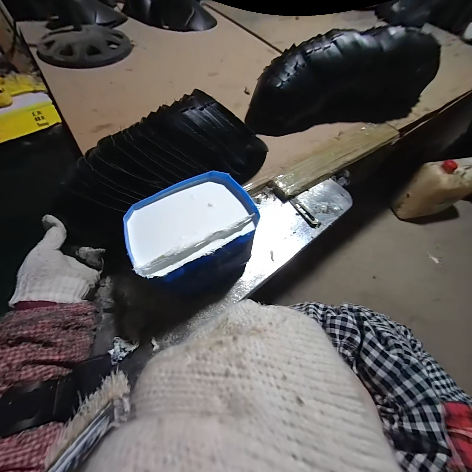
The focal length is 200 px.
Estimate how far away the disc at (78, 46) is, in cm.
70.6
